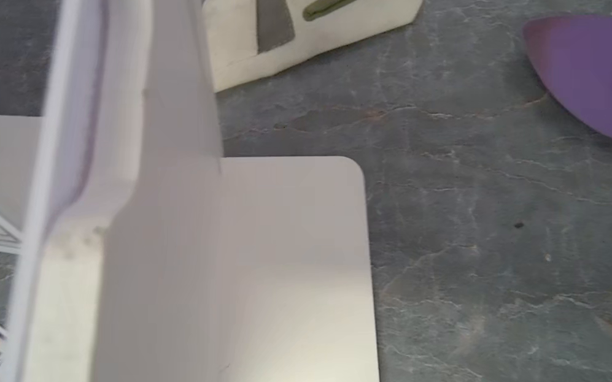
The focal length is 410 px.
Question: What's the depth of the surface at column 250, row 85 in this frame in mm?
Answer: 313

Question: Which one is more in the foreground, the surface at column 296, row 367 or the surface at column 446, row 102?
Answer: surface at column 296, row 367

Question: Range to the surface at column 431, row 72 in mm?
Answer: 293

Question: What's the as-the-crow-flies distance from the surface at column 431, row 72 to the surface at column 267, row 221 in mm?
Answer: 145

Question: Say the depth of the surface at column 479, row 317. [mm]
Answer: 236

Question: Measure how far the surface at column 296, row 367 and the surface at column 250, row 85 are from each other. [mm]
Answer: 190

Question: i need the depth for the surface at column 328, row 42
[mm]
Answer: 307

